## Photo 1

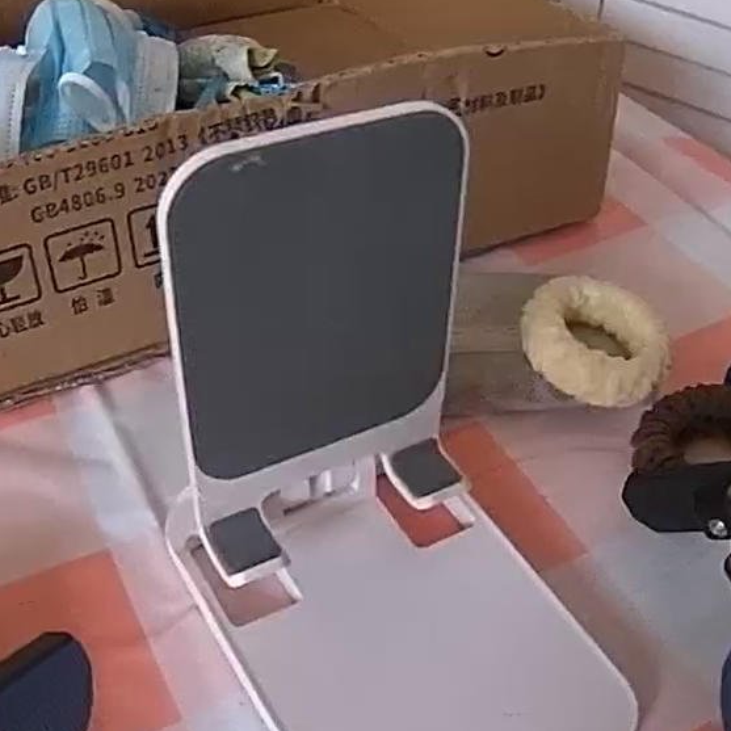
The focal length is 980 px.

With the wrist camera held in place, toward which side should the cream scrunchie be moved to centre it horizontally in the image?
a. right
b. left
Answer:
b
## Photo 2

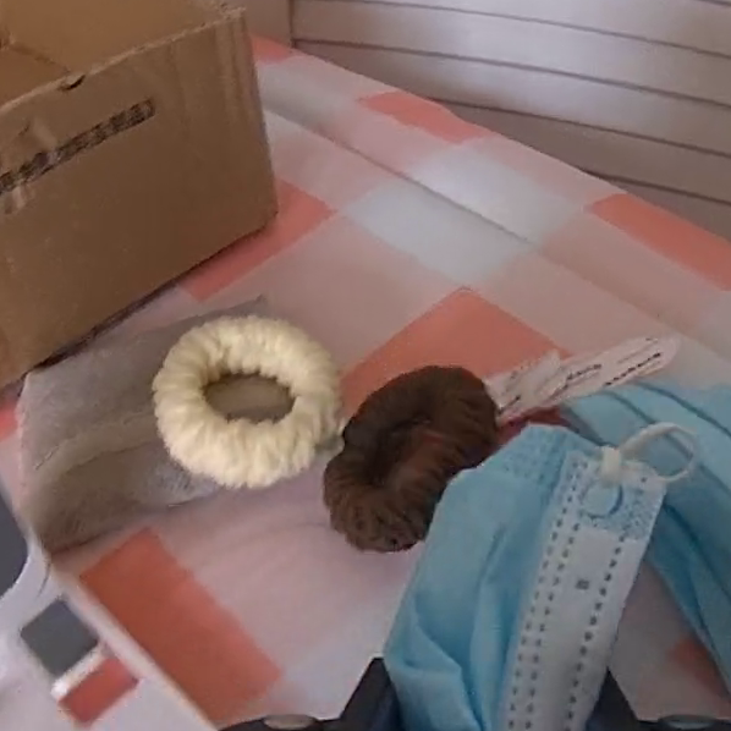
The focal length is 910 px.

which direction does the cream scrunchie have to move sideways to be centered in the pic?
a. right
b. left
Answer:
a
